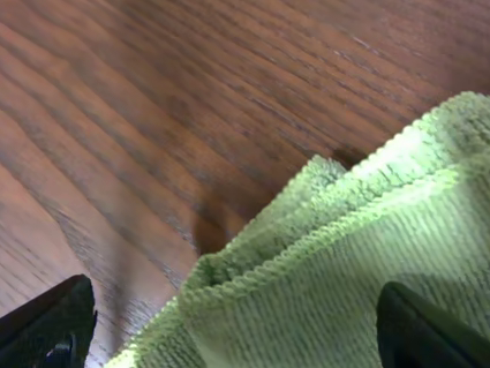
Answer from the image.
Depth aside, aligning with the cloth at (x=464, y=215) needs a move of 5.6 centimeters to the right and 2.4 centimeters up.
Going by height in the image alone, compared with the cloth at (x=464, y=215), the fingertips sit lower.
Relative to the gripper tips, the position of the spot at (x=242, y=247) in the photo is higher.
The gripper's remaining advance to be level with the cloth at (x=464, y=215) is 0.6 centimeters.
